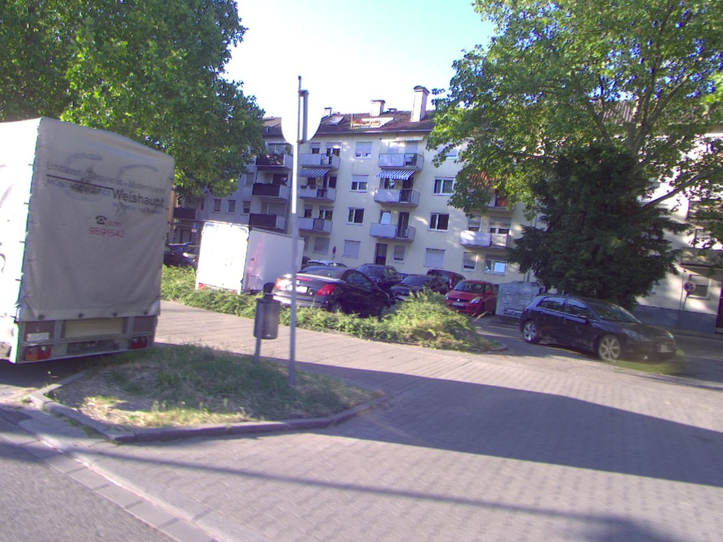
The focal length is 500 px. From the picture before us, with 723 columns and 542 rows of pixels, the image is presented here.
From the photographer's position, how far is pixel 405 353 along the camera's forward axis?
907 cm

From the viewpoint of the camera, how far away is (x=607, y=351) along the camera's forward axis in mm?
11999

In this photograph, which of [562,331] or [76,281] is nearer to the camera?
[76,281]

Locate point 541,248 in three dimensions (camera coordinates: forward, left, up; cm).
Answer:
(2158, -753, 91)

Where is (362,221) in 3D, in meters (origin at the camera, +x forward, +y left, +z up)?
(48.08, 0.01, 4.57)

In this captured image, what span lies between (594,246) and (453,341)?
12054mm

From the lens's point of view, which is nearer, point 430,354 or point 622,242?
point 430,354

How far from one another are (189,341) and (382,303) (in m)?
6.75

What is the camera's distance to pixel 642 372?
37.3 feet

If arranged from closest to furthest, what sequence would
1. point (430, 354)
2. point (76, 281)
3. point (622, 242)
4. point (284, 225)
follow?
1. point (76, 281)
2. point (430, 354)
3. point (622, 242)
4. point (284, 225)

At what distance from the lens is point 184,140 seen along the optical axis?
12350mm

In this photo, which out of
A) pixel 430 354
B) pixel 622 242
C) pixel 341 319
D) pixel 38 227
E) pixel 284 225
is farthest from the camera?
pixel 284 225

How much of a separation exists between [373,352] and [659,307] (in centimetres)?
3085

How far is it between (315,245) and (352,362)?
37657 millimetres

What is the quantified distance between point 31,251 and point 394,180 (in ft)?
126

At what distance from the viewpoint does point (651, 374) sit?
1131cm

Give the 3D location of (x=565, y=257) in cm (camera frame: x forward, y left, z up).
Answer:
(1967, -779, 50)

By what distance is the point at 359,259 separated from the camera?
140ft

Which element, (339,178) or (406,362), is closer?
(406,362)

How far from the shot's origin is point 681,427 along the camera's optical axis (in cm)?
644

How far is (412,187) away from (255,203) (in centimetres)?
1605

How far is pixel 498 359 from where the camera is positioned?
32.5ft

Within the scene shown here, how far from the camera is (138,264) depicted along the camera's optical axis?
17.3ft
